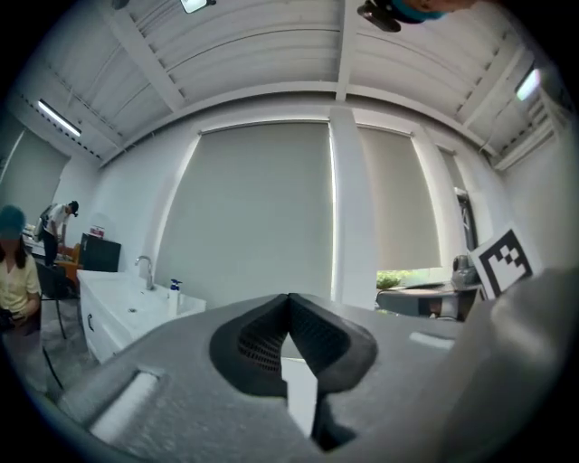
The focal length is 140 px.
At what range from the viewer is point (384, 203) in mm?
944

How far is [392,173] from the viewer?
39.52 inches

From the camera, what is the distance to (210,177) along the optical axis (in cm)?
113.9

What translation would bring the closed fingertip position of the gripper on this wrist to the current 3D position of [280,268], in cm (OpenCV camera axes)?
(-6.3, 22.2, 78.5)

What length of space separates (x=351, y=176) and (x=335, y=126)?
565 mm

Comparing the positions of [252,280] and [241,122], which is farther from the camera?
[241,122]

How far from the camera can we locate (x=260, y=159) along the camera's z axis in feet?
3.73

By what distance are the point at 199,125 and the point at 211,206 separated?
3.791 ft

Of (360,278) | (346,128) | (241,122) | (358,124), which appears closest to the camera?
(360,278)

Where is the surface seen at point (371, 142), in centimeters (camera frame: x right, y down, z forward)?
(81.0, -83.9, 109.9)

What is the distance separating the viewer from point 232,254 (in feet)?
3.08

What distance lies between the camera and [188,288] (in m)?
0.89

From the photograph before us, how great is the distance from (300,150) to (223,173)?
0.73 metres

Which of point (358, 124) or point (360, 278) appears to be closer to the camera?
point (360, 278)

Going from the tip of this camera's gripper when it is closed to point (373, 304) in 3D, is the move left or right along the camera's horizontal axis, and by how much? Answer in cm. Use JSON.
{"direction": "right", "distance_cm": 47.0}

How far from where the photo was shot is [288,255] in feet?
3.00

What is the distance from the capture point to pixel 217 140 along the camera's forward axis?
1.27 meters

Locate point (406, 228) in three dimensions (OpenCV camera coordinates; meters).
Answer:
(0.926, 0.008, 0.882)

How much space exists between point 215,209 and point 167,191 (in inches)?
24.87

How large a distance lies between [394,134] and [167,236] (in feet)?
8.41

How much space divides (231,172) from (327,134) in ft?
3.23

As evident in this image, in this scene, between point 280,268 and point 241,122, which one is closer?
point 280,268

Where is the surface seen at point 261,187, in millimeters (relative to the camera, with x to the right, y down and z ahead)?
(-218, -319, 1058)

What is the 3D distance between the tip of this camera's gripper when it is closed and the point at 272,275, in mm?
832

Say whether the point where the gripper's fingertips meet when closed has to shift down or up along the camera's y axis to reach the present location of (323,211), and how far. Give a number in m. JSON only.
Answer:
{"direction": "up", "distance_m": 0.172}

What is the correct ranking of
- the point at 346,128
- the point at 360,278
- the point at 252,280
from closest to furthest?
the point at 360,278 → the point at 252,280 → the point at 346,128

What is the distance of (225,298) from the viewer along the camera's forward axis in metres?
0.86
